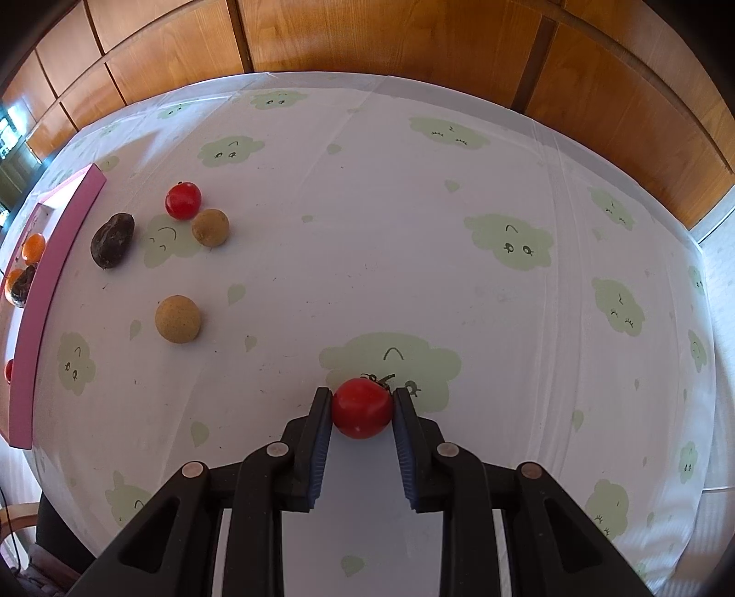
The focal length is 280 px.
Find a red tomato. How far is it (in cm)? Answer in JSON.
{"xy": [361, 407], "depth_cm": 10.8}
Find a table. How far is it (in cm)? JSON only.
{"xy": [413, 230], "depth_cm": 16.0}
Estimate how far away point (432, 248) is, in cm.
15.6
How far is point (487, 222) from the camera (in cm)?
16.4
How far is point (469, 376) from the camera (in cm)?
13.2
